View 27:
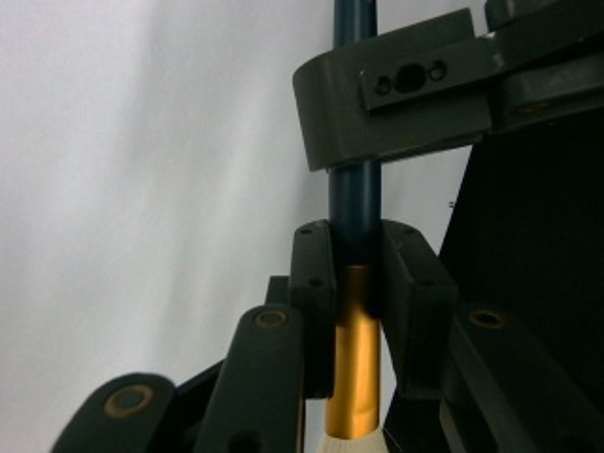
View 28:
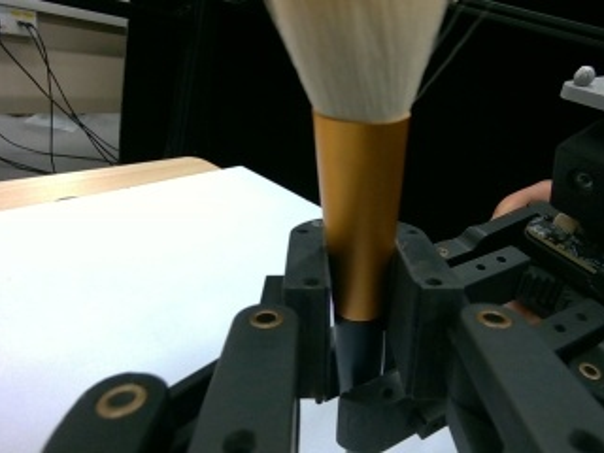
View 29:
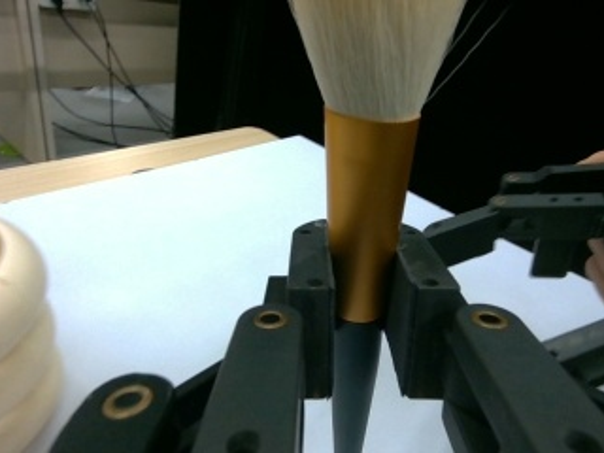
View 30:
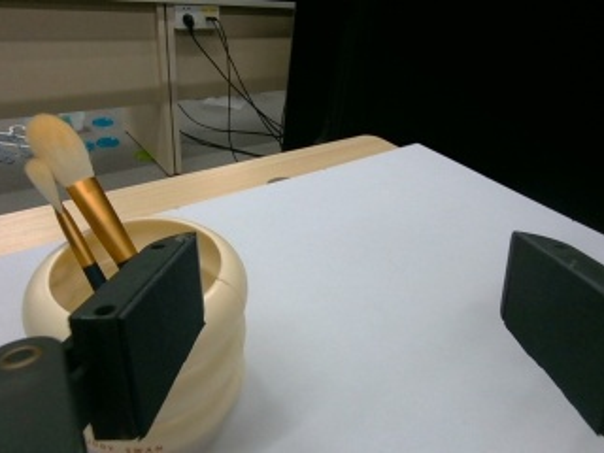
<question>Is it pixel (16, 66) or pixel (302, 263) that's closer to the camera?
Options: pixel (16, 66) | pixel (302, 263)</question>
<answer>pixel (302, 263)</answer>
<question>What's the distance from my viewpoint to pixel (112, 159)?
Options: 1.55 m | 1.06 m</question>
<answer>1.55 m</answer>
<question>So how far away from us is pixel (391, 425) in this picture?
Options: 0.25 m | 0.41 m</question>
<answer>0.25 m</answer>
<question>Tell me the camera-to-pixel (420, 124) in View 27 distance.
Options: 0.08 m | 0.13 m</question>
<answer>0.08 m</answer>
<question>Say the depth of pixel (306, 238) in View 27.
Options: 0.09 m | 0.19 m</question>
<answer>0.09 m</answer>
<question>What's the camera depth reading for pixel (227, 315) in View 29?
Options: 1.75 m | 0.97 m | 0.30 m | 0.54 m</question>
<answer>0.30 m</answer>
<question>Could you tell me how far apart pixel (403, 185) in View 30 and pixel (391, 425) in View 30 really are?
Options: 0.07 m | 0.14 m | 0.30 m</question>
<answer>0.30 m</answer>
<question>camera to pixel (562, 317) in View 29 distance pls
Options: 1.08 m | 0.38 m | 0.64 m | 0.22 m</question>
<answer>0.38 m</answer>
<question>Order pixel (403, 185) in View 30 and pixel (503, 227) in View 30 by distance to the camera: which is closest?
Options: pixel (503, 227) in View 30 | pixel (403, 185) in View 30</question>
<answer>pixel (503, 227) in View 30</answer>
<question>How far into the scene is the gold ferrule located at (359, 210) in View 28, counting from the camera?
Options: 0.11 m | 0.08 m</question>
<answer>0.08 m</answer>
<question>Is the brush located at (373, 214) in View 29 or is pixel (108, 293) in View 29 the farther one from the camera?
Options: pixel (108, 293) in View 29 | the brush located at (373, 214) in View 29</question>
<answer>pixel (108, 293) in View 29</answer>
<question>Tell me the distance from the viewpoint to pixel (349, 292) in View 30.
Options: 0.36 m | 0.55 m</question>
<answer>0.36 m</answer>
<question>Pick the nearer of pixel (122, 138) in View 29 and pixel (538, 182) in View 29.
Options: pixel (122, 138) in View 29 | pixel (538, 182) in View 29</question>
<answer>pixel (538, 182) in View 29</answer>
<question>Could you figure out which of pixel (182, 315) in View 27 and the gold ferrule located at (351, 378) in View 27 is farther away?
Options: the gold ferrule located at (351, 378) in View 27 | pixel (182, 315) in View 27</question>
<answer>pixel (182, 315) in View 27</answer>
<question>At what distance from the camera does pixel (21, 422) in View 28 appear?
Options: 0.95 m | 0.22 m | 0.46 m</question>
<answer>0.22 m</answer>
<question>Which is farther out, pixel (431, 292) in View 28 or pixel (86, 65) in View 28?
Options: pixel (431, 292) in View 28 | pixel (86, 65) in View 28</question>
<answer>pixel (86, 65) in View 28</answer>
